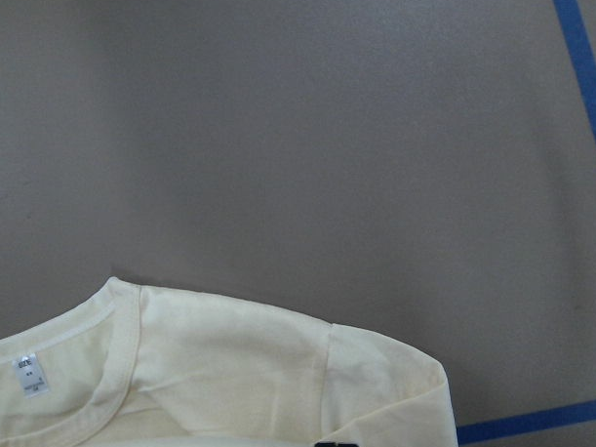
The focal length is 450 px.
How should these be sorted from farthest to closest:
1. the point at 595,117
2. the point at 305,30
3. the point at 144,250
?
the point at 144,250, the point at 305,30, the point at 595,117

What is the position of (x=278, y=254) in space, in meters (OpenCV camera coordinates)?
(-0.011, 0.017, 0.253)

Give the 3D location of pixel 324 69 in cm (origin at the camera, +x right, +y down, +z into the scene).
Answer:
(1.4, -8.3, 24.5)

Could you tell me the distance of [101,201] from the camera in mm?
275

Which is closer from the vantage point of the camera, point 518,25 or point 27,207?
point 518,25

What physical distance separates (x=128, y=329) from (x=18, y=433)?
110 millimetres

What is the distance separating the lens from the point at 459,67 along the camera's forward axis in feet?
0.760

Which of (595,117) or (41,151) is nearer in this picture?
(595,117)

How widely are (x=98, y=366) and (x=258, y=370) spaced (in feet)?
0.344

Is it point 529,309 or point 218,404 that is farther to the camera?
point 218,404

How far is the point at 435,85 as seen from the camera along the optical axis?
0.234 metres

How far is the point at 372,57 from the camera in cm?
24.0

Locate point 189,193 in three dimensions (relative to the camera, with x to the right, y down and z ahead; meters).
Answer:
(-0.063, -0.017, 0.262)

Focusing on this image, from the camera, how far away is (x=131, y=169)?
0.270 meters

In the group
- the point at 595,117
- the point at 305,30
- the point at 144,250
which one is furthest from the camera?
the point at 144,250

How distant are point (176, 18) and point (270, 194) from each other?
11.7cm

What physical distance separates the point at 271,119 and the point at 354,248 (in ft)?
0.279

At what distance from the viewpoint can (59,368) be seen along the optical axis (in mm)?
283

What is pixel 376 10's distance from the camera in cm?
23.9

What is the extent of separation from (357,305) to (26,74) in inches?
9.78

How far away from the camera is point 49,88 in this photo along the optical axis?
0.280 metres

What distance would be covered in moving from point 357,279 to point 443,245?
0.159 feet

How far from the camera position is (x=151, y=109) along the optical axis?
0.266 metres
